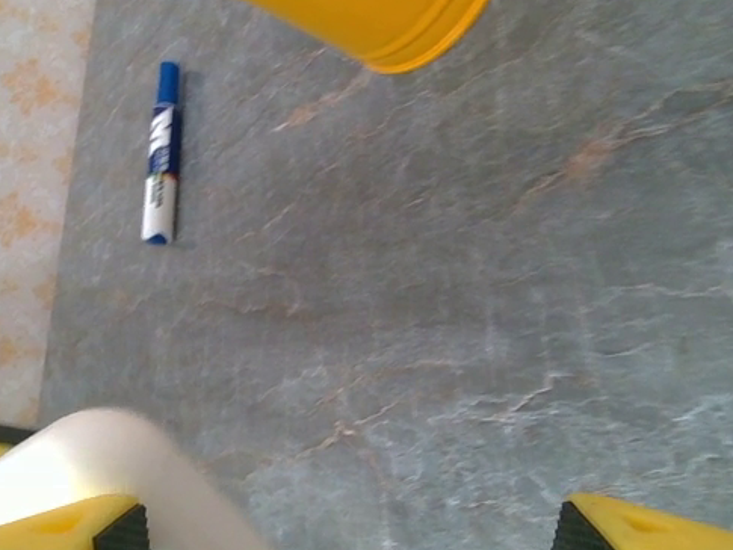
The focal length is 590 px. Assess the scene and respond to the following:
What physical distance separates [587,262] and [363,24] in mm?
122

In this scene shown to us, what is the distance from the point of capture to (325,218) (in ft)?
0.948

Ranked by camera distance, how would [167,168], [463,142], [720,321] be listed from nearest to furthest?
[720,321] < [463,142] < [167,168]

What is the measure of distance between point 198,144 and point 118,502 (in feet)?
1.121

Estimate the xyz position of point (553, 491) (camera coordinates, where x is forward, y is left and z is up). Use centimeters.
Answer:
(18.9, -6.0, -7.0)

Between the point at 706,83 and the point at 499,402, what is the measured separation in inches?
4.60

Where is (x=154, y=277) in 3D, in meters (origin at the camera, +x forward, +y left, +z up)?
(0.419, 0.152, -0.002)

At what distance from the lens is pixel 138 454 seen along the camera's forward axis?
97 millimetres

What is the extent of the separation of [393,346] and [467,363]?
0.124 feet

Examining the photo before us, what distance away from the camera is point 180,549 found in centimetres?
9.8

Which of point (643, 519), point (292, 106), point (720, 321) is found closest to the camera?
point (643, 519)

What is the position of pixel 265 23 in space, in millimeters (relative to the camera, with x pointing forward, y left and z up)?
(351, 60, 148)

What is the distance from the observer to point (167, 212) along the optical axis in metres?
0.395

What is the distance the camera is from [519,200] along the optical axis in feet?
0.697

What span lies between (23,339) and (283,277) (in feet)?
1.554

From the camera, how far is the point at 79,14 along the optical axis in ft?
2.139

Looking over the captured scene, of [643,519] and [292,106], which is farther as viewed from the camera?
[292,106]

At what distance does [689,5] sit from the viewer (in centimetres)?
18.0

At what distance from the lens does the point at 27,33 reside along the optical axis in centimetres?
61.9

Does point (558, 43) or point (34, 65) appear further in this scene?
point (34, 65)

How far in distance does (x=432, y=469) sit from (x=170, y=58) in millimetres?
368

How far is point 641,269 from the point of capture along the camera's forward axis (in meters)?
0.179

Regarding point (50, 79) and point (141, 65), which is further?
point (50, 79)
